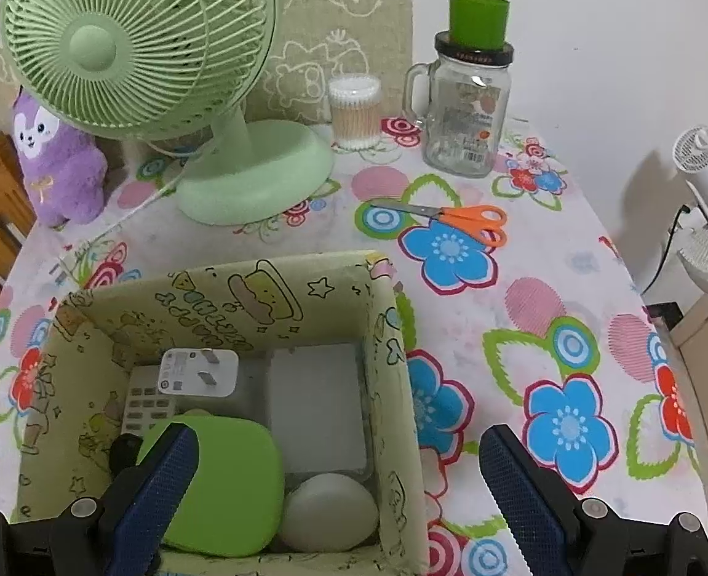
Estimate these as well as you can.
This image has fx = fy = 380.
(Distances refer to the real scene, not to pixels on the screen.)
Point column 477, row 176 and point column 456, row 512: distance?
about 310 mm

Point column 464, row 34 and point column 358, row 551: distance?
about 374 mm

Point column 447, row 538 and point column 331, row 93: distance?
about 403 mm

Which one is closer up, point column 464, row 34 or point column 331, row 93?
point column 464, row 34

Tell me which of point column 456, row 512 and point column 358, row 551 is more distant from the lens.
point column 456, row 512

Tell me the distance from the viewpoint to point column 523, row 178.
about 371 mm

